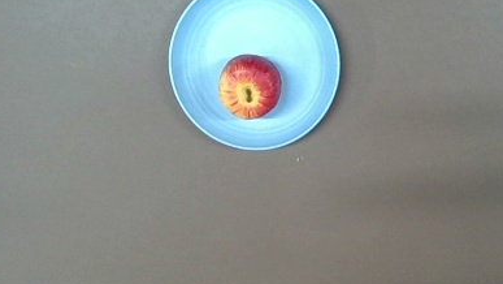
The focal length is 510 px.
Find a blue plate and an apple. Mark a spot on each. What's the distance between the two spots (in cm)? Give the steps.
Blue plate: at (263, 17), depth ~ 58.9 cm
Apple: at (248, 82), depth ~ 54.7 cm
Offset in the image plane ~ 8.3 cm
Depth offset = 58.9 - 54.7 = 4.2 cm
Straight-line distance = sqrt(offset in the image plane**2 + depth offset**2) = sqrt(8.3**2 + 4.2**2) = 9.3 cm
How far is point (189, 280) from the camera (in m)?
0.67
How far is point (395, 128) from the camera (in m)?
0.62
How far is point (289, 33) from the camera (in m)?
0.59
